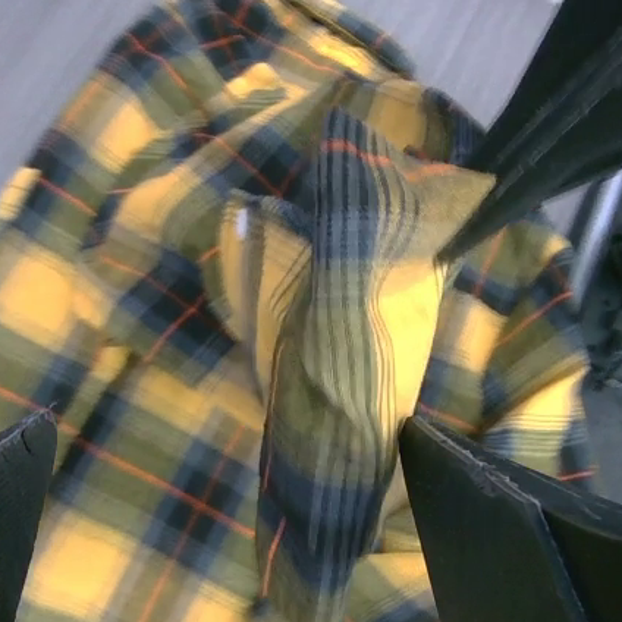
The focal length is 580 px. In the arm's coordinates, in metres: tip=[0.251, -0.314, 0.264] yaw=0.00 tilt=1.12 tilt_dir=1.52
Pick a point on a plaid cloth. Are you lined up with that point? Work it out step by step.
Plaid cloth: at (204, 277)
Spot straight below the gripper: (198, 468)
Error right in the image: about 0.001 m
Error up in the image: about 0.118 m
Image right, in the arm's axes = (cos(yaw), sin(yaw)) = (cos(0.00), sin(0.00)) = (1.000, 0.000)
Image up, in the arm's axes = (-sin(yaw), cos(yaw)) = (0.000, 1.000)
Move = error right * image right + error up * image up = 0.001 * (1.000, 0.000) + 0.118 * (0.000, 1.000) = (0.001, 0.118) m
New position = tip + move = (0.251, -0.314) + (0.001, 0.118) = (0.252, -0.196) m
Distance to move = sqrt(0.001^2 + 0.118^2) = 0.118 m
Lined up (within 0.02 m)? 0.118 >= 0.02, so no
